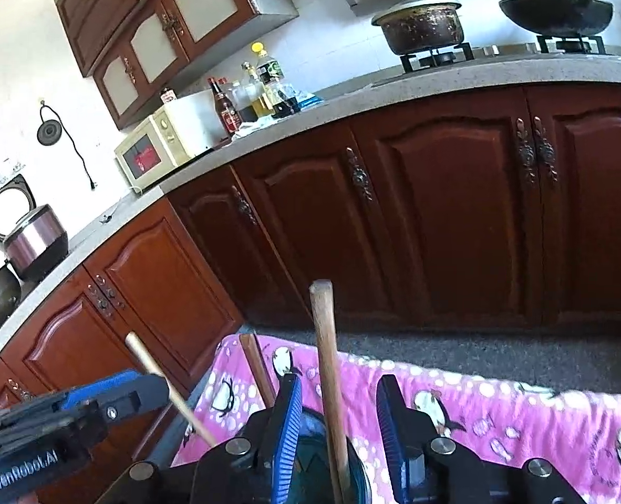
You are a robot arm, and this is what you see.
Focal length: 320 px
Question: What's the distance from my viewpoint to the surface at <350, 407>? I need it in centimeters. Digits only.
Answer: 29.5

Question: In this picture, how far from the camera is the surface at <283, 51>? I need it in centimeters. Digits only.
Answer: 119.8

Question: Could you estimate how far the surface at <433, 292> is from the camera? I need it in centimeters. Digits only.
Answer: 88.6

